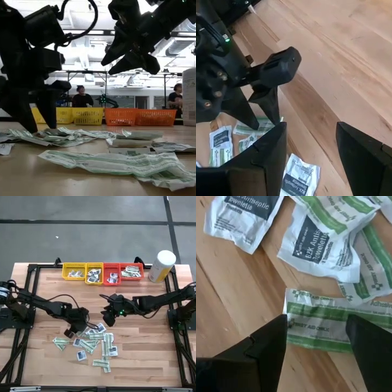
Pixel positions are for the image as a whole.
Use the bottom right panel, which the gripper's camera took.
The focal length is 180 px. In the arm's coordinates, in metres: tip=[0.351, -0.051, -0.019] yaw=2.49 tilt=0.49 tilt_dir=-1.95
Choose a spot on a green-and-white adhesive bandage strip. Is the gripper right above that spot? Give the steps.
Green-and-white adhesive bandage strip: pixel (385, 319)
Going straight down, the gripper lands at: (320, 326)
Error right in the picture ~ 0.038 m
Error up in the picture ~ 0.004 m
Picture right, in the arm's axes = (cos(yaw), sin(yaw)) = (cos(2.49), sin(2.49)) = (-0.795, 0.606)
Picture up, in the arm's axes = (-sin(yaw), cos(yaw)) = (-0.606, -0.795)
Move = error right * picture right + error up * picture up = 0.038 * (-0.795, 0.606) + 0.004 * (-0.606, -0.795) = (-0.033, 0.020) m
Target = tip + move = (0.351, -0.051) + (-0.033, 0.020) = (0.318, -0.031) m
Distance to move = sqrt((-0.033)**2 + 0.020**2) = 0.039 m
Lined up (within 0.02 m)? 0.039 >= 0.02, so no
